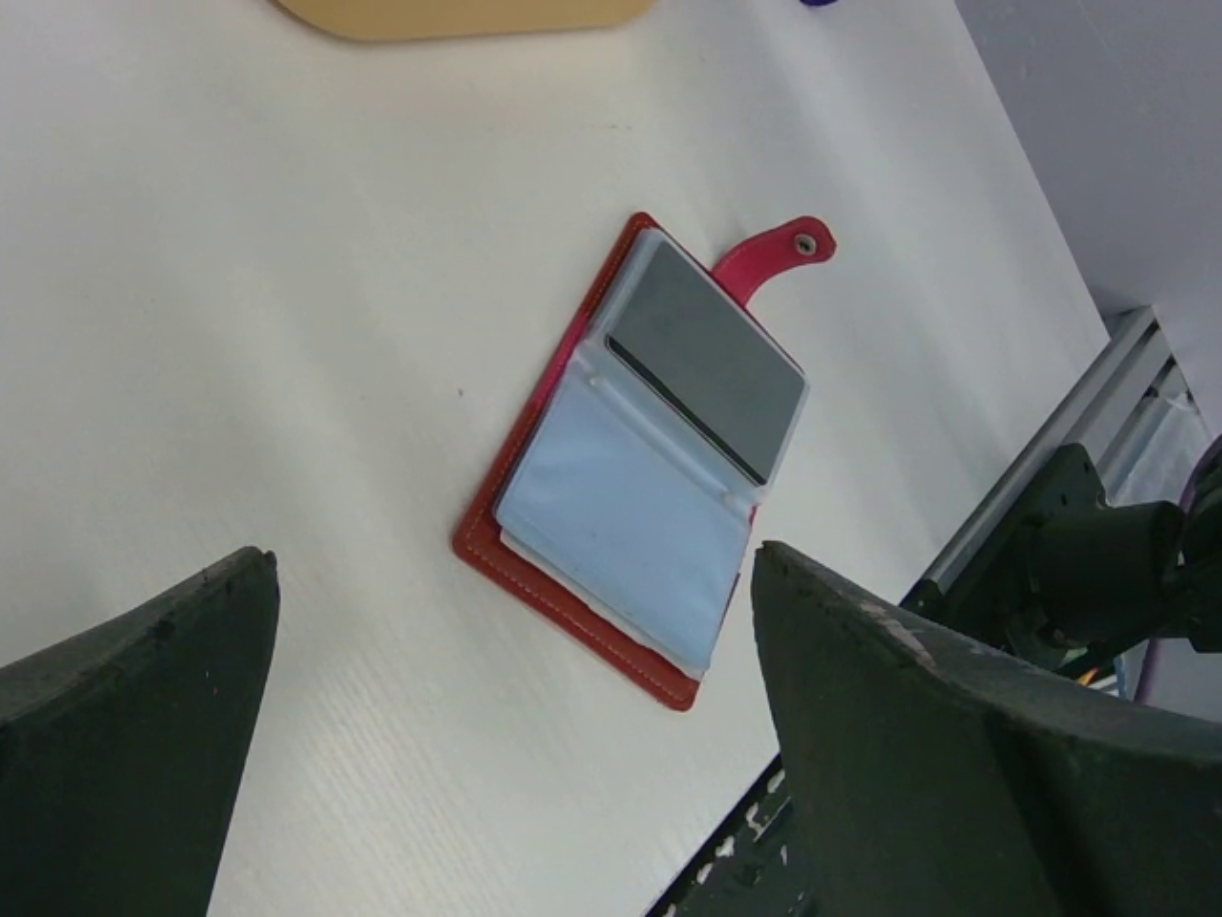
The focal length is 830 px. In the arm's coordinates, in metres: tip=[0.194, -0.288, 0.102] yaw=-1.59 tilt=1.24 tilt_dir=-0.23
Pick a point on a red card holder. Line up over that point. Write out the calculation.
Red card holder: at (799, 243)
Spot straight below the gripper: (336, 614)
Offset right in the image ≈ 0.165 m
Offset up in the image ≈ 0.148 m
Image right, in the arm's axes = (cos(yaw), sin(yaw)) = (cos(-1.59), sin(-1.59)) = (-0.019, -1.000)
Image up, in the arm's axes = (-sin(yaw), cos(yaw)) = (1.000, -0.019)
Move = offset right × image right + offset up × image up = 0.165 × (-0.019, -1.000) + 0.148 × (1.000, -0.019) = (0.145, -0.168) m
Target = tip + move = (0.194, -0.288) + (0.145, -0.168) = (0.339, -0.456) m
Length of the move = √(0.145² + (-0.168)²) = 0.222 m
Lined up before the move (within 0.02 m)? 0.222 ≥ 0.02, so no
